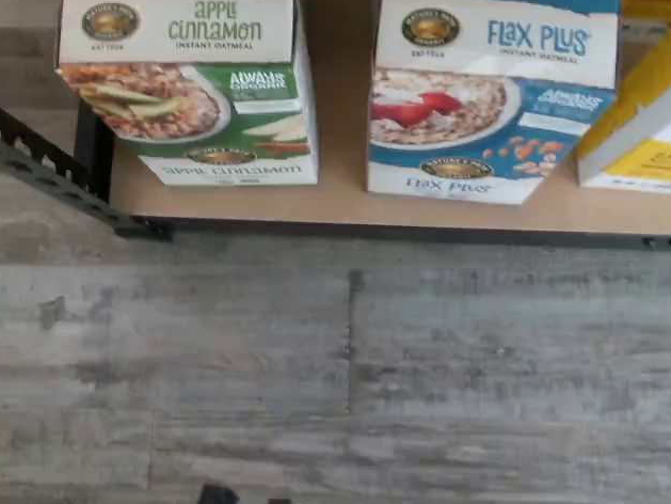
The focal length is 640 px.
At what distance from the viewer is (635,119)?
42.1cm

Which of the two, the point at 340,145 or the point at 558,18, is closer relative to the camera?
the point at 558,18

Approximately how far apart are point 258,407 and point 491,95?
0.361 metres

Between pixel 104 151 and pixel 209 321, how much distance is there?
17.9 centimetres

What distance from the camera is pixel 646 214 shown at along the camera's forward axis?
0.520 metres

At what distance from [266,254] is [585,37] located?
35.5 centimetres

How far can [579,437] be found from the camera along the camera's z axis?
566 mm

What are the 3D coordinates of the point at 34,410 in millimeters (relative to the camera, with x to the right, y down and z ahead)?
(-276, 146, 596)

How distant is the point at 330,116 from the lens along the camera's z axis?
0.540m

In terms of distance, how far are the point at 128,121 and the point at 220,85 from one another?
80 mm

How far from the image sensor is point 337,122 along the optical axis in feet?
1.770

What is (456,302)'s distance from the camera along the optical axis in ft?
1.936

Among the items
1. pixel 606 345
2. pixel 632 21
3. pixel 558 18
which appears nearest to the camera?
pixel 558 18

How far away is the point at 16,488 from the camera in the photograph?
587 millimetres

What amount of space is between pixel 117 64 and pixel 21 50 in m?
0.381

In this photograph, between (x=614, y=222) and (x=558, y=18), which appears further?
(x=614, y=222)

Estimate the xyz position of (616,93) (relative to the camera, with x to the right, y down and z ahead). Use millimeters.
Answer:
(142, -80, 327)

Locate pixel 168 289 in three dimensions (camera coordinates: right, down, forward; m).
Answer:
(-0.157, 0.036, 0.607)

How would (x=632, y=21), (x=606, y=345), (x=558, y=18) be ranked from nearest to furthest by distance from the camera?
(x=558, y=18), (x=632, y=21), (x=606, y=345)

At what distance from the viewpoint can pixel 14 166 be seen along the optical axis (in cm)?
38.4

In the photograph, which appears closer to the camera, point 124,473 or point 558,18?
point 558,18

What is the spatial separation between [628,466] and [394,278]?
26.2 cm

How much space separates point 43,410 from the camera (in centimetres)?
59.6
